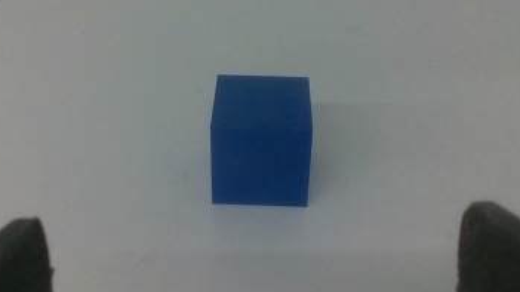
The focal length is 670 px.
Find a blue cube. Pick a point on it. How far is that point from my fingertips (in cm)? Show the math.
Where the fingertips would meet: pixel (266, 251), depth ≈ 11.9 cm
Blue cube: pixel (262, 103), depth ≈ 34.1 cm
Forward = object depth - fingertip depth = 34.1 - 11.9 = 22.2 cm
Right of the fingertips ≈ 0.5 cm
Down from the fingertips ≈ -2.2 cm
Total distance = sqrt(forward^2 + right^2 + down^2) = sqrt(22.2^2 + 0.5^2 + (-2.2)^2) = 22.3 cm
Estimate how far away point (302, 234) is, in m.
0.34
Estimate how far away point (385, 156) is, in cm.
39.0
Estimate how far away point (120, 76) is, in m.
0.47
